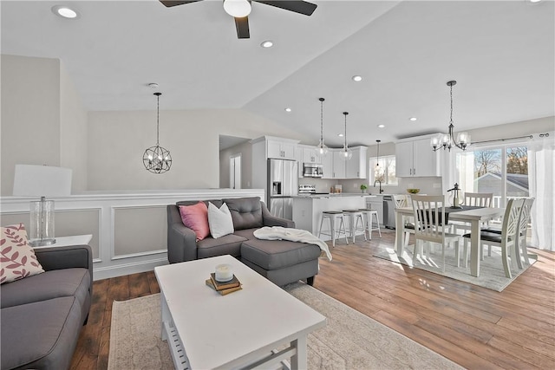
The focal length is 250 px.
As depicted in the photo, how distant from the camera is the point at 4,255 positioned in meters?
1.75

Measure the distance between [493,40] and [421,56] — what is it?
753 millimetres

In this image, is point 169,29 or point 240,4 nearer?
point 240,4

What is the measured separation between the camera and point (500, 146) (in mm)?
5086

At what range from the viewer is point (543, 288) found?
111 inches

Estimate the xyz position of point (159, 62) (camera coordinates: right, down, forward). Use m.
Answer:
(-1.47, -1.52, 3.13)

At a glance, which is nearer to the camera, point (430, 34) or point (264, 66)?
point (430, 34)

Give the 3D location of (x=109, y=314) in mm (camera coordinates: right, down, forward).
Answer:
(-1502, 1157, 2262)

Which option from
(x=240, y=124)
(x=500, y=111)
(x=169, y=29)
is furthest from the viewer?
(x=240, y=124)

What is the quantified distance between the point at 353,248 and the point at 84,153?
491cm

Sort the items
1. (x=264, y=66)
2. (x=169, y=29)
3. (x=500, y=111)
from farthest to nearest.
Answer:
(x=500, y=111) → (x=264, y=66) → (x=169, y=29)

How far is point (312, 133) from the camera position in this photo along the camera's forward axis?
720 centimetres

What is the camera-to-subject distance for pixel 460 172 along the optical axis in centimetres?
567

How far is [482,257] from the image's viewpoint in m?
3.76

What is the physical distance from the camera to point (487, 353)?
1737 mm

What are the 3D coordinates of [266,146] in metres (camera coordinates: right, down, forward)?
(-0.27, -0.96, 6.20)

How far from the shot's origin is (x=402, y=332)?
1.98 meters

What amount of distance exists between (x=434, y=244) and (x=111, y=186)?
6066 mm

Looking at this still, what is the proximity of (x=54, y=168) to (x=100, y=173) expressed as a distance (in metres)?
2.87

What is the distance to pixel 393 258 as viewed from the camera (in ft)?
12.7

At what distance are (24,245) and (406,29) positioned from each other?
14.2 ft

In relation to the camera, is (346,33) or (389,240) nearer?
(346,33)

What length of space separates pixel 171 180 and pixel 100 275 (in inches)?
99.4
